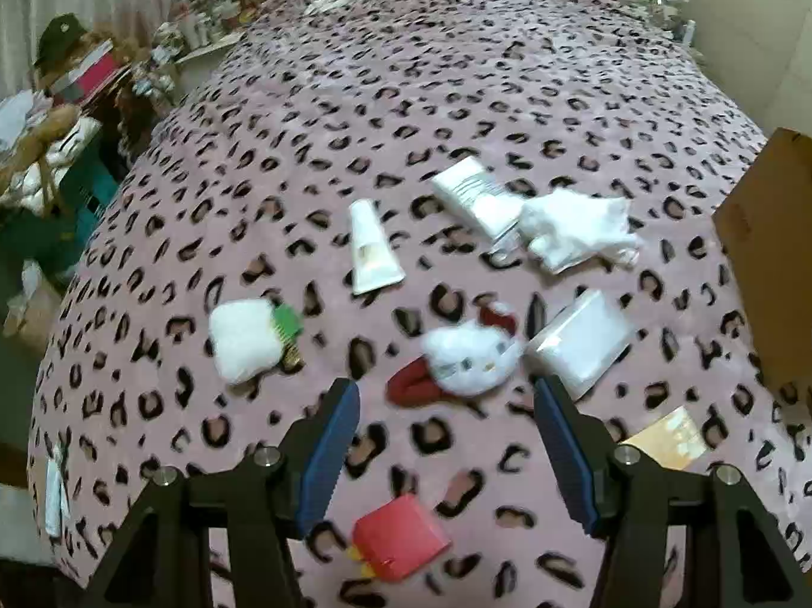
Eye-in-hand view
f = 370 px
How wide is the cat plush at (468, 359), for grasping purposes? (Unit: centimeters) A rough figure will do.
6 centimeters
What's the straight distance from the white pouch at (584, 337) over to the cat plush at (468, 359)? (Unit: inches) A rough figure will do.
4 inches
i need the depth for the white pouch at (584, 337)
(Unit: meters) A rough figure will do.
0.28 meters
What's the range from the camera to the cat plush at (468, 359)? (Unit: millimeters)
265 millimeters
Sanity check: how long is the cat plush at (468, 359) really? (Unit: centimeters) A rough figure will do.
11 centimeters
